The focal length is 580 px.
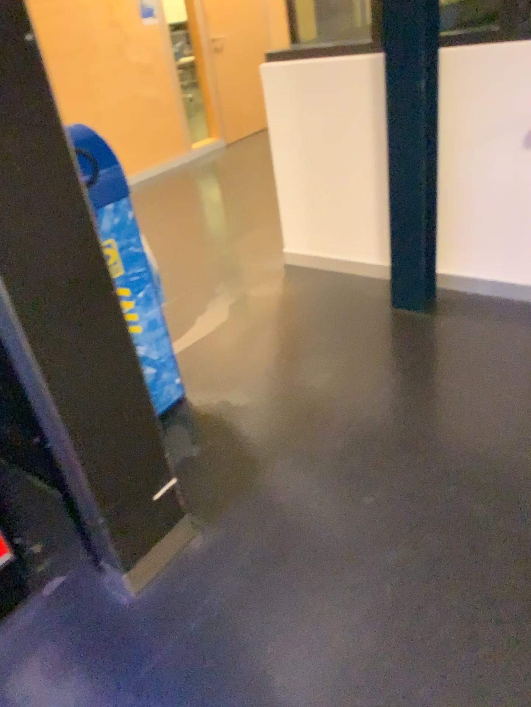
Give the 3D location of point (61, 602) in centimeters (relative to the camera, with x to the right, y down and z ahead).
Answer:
(-56, 71, 162)

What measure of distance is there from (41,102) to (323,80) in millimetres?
1956

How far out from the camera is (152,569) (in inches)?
65.0

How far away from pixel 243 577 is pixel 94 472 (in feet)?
1.72

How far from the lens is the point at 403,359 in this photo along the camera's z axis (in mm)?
2387

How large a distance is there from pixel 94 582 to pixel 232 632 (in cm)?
45

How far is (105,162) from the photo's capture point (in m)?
1.96

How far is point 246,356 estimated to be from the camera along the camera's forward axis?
8.48 feet

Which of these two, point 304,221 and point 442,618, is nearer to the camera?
point 442,618

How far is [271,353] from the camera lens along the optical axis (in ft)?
8.44

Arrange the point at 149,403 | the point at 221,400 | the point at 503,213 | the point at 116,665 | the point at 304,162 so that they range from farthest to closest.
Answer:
the point at 304,162
the point at 503,213
the point at 221,400
the point at 149,403
the point at 116,665

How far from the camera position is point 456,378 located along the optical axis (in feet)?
7.27

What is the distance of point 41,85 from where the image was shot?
3.64 ft

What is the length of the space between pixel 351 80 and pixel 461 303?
1.15 m

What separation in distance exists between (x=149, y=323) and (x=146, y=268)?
0.20m

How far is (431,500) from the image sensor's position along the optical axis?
1742 millimetres

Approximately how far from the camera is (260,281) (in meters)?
3.25

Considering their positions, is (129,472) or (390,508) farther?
(390,508)

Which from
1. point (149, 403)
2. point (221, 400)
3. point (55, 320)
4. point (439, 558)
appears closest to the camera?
point (55, 320)

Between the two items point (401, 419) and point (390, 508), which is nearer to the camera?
point (390, 508)

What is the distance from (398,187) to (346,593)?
1.66 m

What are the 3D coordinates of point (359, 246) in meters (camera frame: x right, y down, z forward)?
(0.51, -0.53, 3.11)

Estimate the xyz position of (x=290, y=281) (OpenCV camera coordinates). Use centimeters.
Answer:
(14, -35, 319)
